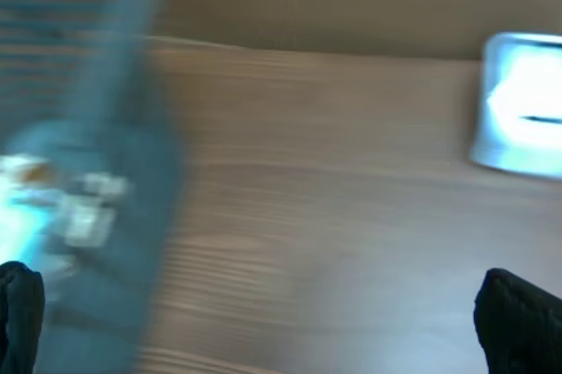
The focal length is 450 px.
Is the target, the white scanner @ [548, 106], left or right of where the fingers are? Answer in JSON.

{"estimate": "right"}

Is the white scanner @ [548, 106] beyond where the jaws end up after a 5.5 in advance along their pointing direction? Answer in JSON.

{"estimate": true}

